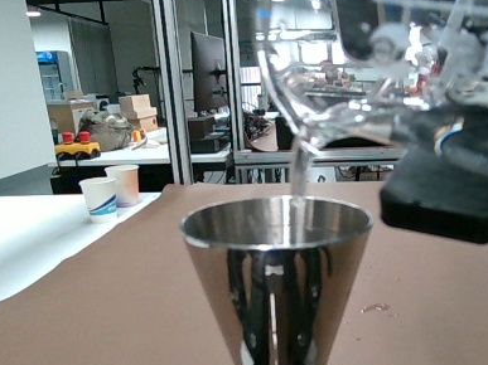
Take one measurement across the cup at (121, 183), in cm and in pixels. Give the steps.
Actual span ≈ 9.5 cm
Edges: (121, 165), (121, 207)
Apparent span = 207 − 165 = 42 px
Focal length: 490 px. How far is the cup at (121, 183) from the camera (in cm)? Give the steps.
Depth = focal length × actual span / apparent span = 490 × 9.5 / 42 = 110.8 cm
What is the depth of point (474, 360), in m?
0.457
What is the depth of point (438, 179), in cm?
18.0
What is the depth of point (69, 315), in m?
0.574
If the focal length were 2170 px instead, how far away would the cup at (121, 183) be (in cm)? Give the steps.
Depth = focal length × actual span / apparent span = 2170 × 9.5 / 42 = 490.8 cm
